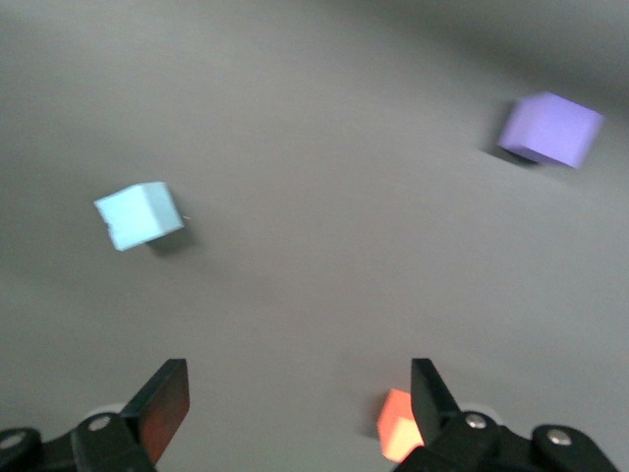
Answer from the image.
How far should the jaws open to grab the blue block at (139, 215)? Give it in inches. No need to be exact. Around 3 in across.
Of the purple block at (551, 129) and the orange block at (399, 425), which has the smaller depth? The purple block is in front.
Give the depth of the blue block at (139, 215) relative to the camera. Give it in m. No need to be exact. 0.43 m, roughly.
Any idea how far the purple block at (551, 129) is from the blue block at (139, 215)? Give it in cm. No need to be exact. approx 46 cm
